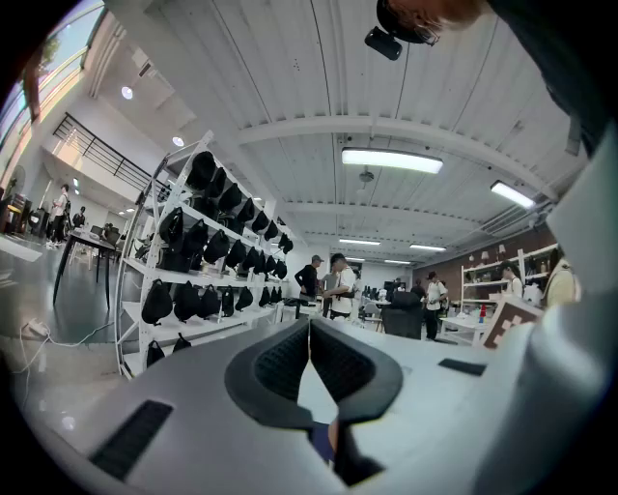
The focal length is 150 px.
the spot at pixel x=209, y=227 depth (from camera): 969 millimeters
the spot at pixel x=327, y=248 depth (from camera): 5431 millimeters
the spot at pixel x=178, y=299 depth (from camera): 719 millimeters
